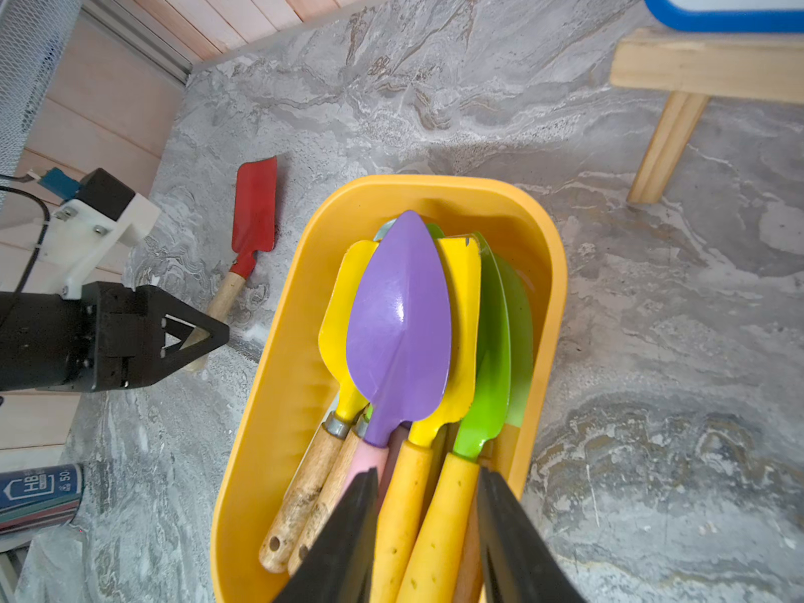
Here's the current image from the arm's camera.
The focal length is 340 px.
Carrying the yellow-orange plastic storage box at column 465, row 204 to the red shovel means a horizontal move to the left in the frame.
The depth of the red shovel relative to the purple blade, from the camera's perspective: farther.
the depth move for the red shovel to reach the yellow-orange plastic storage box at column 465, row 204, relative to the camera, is closer
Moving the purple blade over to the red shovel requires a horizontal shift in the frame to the left.
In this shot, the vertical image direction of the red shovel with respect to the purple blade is up.
